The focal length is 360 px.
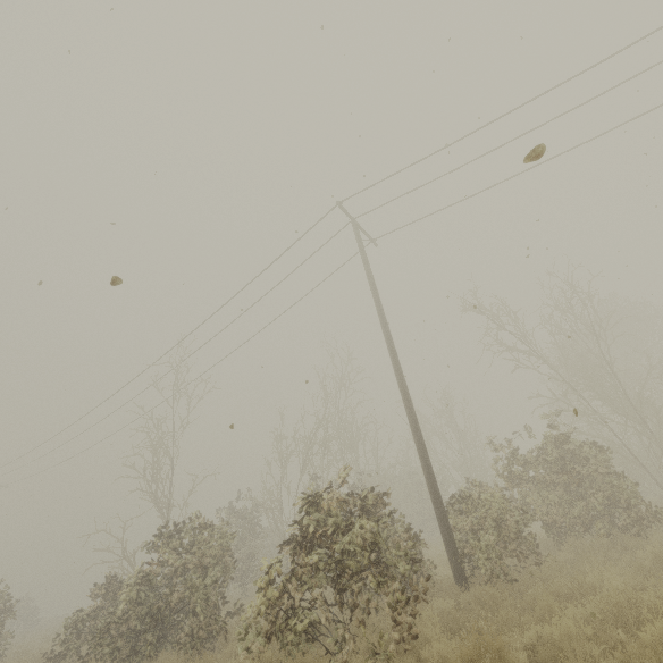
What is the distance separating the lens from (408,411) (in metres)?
10.3

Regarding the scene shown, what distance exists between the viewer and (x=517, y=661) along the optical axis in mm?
3951

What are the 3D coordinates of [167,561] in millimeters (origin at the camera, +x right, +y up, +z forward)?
(-4545, -6472, 10281)

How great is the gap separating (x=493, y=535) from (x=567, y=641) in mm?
4345

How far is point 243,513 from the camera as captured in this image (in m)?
20.6

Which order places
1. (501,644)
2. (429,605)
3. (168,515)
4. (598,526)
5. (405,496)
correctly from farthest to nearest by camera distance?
(405,496), (168,515), (598,526), (429,605), (501,644)

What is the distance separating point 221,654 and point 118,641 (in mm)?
3038

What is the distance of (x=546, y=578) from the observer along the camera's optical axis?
7537mm

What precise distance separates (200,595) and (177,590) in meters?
0.63

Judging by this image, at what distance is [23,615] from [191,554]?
32292 millimetres

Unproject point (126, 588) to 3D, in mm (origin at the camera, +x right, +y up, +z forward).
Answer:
(-5413, -6886, 9823)

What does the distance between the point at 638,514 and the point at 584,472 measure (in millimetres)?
1418

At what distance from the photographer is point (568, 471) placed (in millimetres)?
9996

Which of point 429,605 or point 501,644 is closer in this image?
point 501,644

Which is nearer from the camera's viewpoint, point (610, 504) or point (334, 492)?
point (334, 492)

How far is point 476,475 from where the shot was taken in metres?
23.7

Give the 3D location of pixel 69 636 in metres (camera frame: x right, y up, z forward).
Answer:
(-7.28, -8.58, 10.39)

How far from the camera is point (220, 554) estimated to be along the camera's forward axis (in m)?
10.2

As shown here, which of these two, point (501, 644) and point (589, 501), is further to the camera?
point (589, 501)

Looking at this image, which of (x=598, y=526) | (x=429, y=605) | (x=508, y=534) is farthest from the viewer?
(x=598, y=526)

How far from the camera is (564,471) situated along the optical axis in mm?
10949

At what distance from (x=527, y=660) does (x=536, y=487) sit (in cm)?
745

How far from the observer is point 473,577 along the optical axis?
8534 mm
